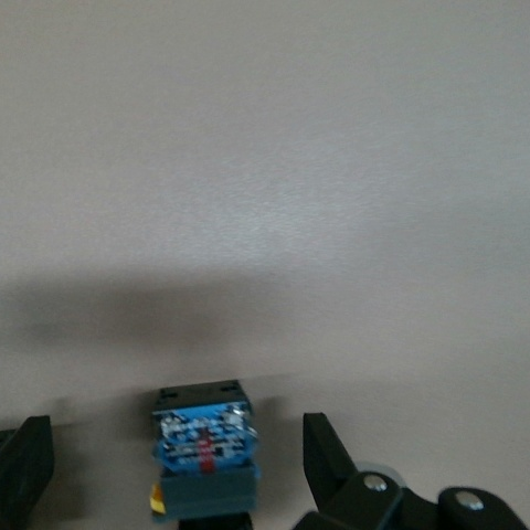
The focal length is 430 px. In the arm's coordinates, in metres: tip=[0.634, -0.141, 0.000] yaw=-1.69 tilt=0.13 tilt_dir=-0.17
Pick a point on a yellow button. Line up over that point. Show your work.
Yellow button: pixel (158, 500)
Spot straight below the gripper: (177, 422)
Error right in the picture ~ -0.006 m
Error up in the picture ~ -0.022 m
Picture right, in the arm's axes = (cos(yaw), sin(yaw)) = (cos(-1.69), sin(-1.69)) = (-0.119, -0.993)
Picture up, in the arm's axes = (-sin(yaw), cos(yaw)) = (0.993, -0.119)
Move = error right * picture right + error up * picture up = -0.006 * (-0.119, -0.993) + (-0.022) * (0.993, -0.119) = (-0.021, 0.009) m
Goal = tip + move = (0.634, -0.141) + (-0.021, 0.009) = (0.613, -0.132) m
Distance to move = sqrt((-0.021)**2 + 0.009**2) = 0.023 m
Lined up before the move (within 0.02 m)? 0.023 >= 0.02, so no
